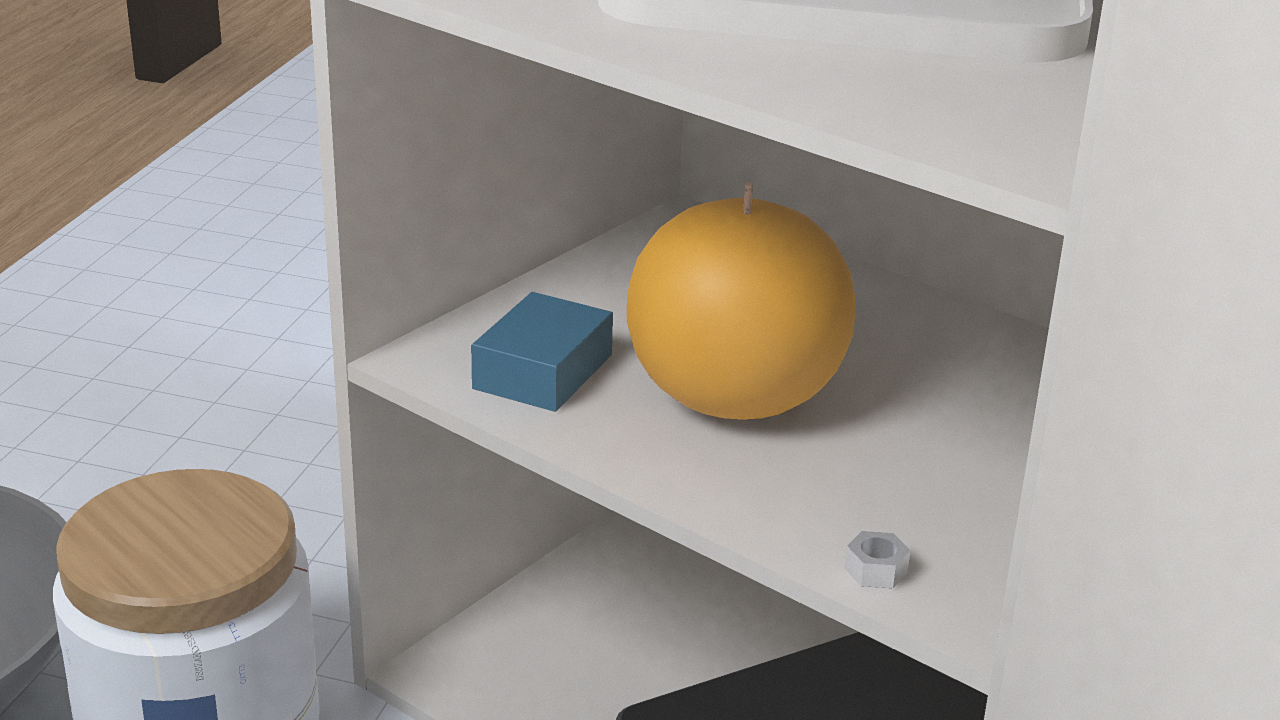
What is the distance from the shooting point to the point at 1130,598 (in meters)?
0.370

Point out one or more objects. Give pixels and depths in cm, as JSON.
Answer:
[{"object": "block", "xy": [542, 351], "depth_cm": 59.7}]

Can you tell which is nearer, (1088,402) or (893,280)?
(1088,402)

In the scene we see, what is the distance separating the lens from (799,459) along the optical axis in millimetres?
577

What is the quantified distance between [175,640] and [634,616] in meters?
0.202

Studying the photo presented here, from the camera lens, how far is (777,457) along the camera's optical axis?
0.578 meters

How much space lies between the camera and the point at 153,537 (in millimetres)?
618

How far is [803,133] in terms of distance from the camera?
457mm

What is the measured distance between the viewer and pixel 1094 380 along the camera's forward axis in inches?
15.74

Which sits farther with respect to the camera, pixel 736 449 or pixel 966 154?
pixel 736 449

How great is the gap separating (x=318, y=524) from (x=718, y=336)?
0.296 m

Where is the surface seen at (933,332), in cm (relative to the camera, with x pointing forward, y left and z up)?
(65.3, -10.7, 1.0)

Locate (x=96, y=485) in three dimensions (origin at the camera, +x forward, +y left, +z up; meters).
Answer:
(0.809, 0.246, -0.057)

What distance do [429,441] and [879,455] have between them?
18.2 cm

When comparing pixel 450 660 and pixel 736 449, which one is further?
pixel 450 660

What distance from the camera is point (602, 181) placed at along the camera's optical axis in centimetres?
70.3

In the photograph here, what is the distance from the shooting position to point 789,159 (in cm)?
70.6

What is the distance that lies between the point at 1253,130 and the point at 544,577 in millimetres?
484
